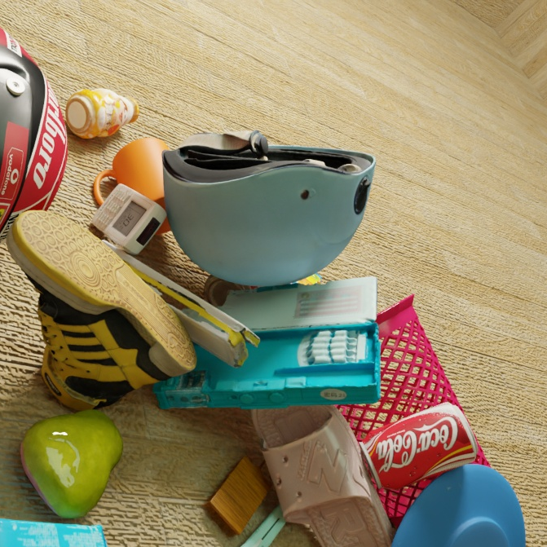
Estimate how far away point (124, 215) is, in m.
0.832
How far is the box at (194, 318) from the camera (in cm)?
78.6
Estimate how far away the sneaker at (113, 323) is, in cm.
68.5
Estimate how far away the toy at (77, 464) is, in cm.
66.2
